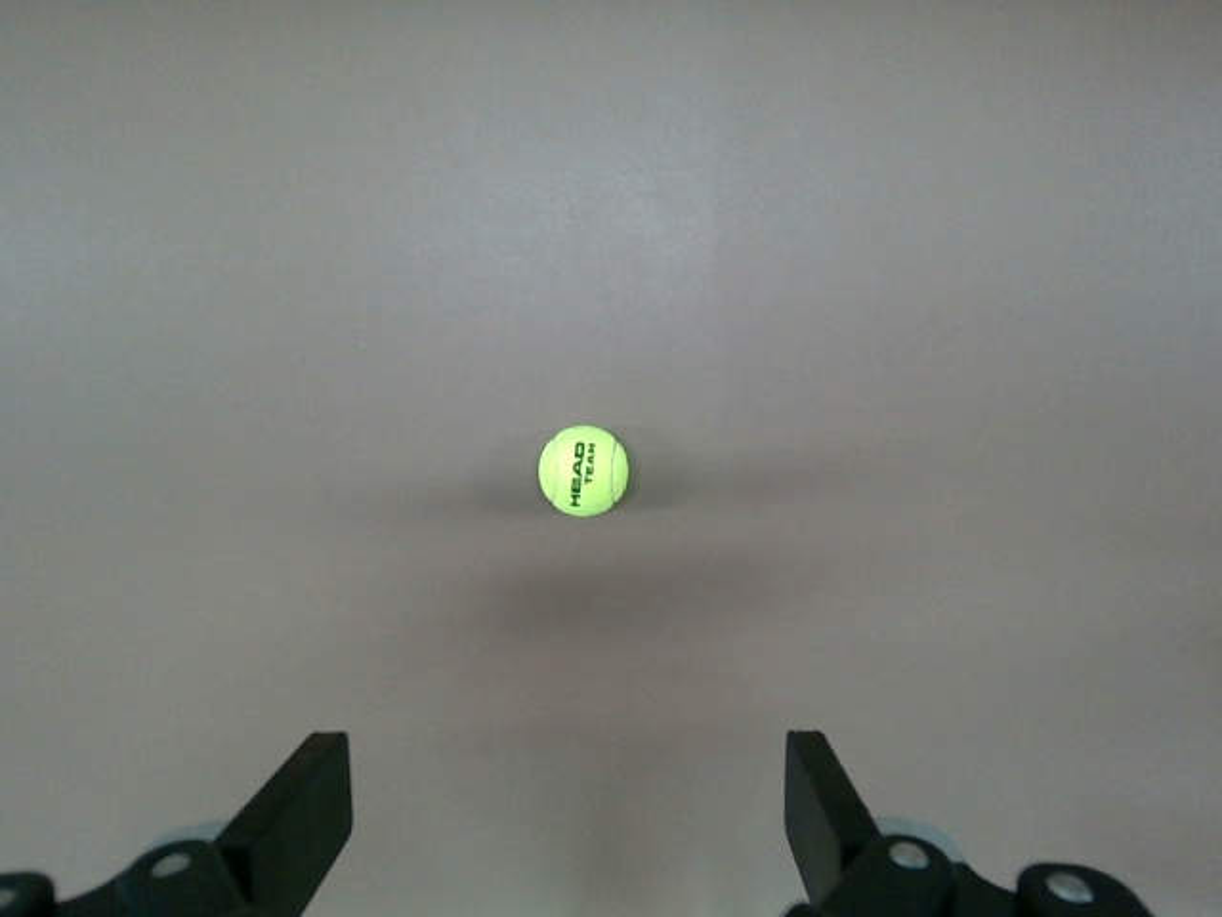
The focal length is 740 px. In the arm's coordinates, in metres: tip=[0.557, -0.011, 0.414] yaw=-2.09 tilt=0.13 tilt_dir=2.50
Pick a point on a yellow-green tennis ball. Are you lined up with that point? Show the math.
Yellow-green tennis ball: at (583, 463)
Going straight down, the gripper lands at: (610, 440)
Error right in the picture ≈ -0.019 m
Error up in the picture ≈ -0.013 m
Picture right, in the arm's axes = (cos(yaw), sin(yaw)) = (cos(-2.09), sin(-2.09)) = (-0.496, -0.868)
Picture up, in the arm's axes = (-sin(yaw), cos(yaw)) = (0.868, -0.496)
Move = error right × picture right + error up × picture up = -0.019 × (-0.496, -0.868) + (-0.013) × (0.868, -0.496) = (-0.002, 0.023) m
New position = tip + move = (0.557, -0.011) + (-0.002, 0.023) = (0.555, 0.012) m
Length of the move = √((-0.002)² + 0.023²) = 0.023 m
Lined up (within 0.02 m)? 0.023 ≥ 0.02, so no
